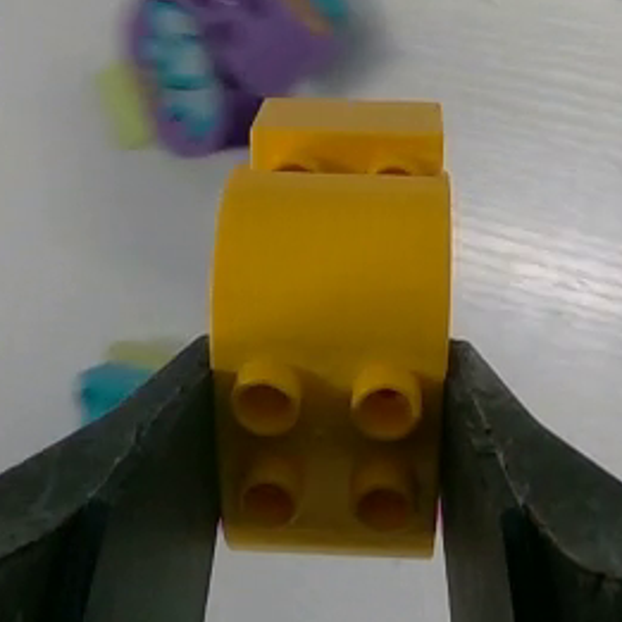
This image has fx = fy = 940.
Does the orange-yellow lego at (334, 232) fail to be farther from the camera than the studded purple lego at (265, 29)?
(a) no
(b) yes
Answer: b
If an ultrasonic sensor beside the lens pinged both, which echo would return last: the studded purple lego at (265, 29) or the orange-yellow lego at (334, 232)?
(a) the orange-yellow lego
(b) the studded purple lego
Answer: b
